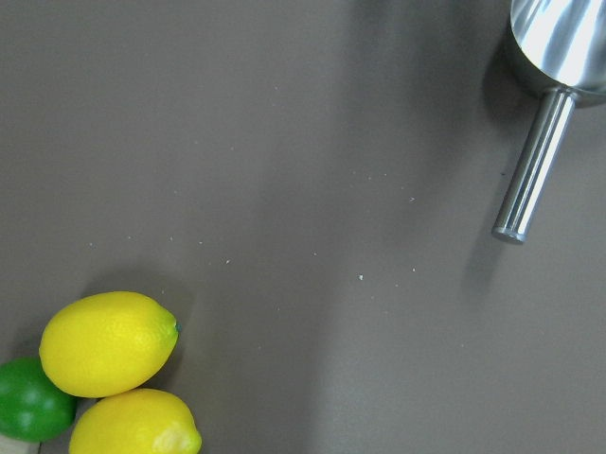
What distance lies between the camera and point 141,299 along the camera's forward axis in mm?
298

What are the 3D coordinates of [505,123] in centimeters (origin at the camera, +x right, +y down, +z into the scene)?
(14.0, -7.1, 30.5)

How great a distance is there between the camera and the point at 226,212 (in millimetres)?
326

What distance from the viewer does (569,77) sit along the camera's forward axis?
270mm

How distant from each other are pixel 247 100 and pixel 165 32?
0.276 feet

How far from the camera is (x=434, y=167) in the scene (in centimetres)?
31.0

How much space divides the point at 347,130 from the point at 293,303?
0.431 ft

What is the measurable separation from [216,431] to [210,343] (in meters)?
0.065

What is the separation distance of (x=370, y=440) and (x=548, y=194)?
21.2cm

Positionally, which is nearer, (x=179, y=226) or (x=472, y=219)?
(x=472, y=219)

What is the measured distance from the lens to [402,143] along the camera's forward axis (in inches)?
12.29

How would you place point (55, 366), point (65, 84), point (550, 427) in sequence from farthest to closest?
point (65, 84) > point (550, 427) > point (55, 366)

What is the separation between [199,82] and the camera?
1.081 ft

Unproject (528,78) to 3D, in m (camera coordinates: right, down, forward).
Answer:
(0.136, -0.089, 0.265)

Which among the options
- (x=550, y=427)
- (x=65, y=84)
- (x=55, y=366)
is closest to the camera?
(x=55, y=366)

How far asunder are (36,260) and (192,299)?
0.427 feet

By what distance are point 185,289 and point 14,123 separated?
0.192 m

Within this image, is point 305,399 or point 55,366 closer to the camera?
point 55,366

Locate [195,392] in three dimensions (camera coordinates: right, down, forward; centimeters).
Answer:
(-8.1, 12.4, 32.6)

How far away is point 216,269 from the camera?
326 millimetres

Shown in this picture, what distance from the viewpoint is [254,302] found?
1.059 feet

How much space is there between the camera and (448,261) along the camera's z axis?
1.010ft

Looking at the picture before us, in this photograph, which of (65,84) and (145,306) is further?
(65,84)
